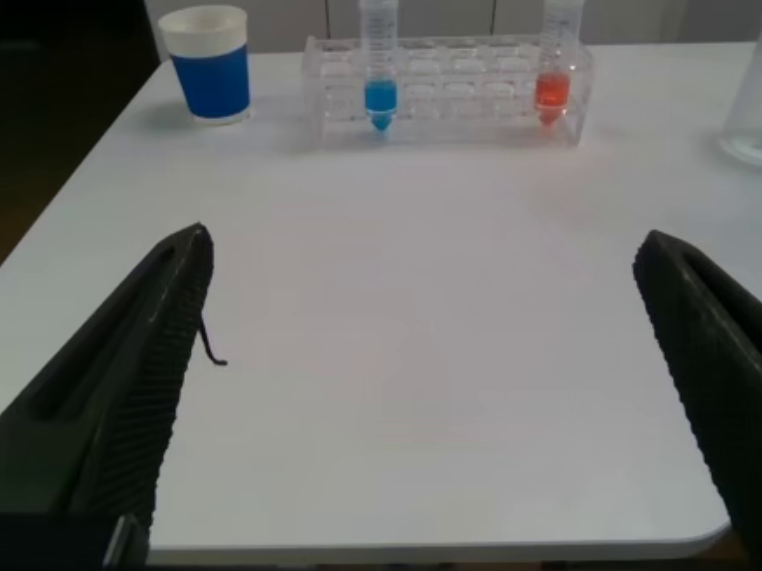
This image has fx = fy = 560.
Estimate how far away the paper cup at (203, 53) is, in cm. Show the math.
True size ~ 10.7 cm
Endpoints: (202, 6), (206, 122)
Size in the image = sqrt((206 - 202)**2 + (122 - 6)**2) = 116 px
Distance from the camera = focal length * true size / size in the image = 560 * 10.7 / 116 = 51.7 cm
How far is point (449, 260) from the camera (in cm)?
37.8
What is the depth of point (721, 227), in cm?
39.9
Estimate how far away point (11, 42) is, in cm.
292.2
